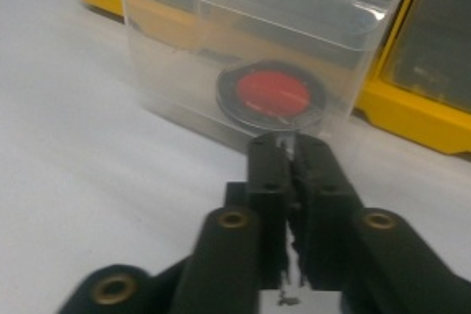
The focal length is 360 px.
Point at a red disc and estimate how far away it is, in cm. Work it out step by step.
Location: (270, 92)
Opposite edges: (237, 93), (308, 93)
Apparent size = 308 - 237 = 71 px
Actual size: about 3.3 cm
Distance = focal length * actual size / apparent size = 360 * 3.3 / 71 = 16.7 cm
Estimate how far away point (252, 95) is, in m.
0.166
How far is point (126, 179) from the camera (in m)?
0.180
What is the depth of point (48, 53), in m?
0.250
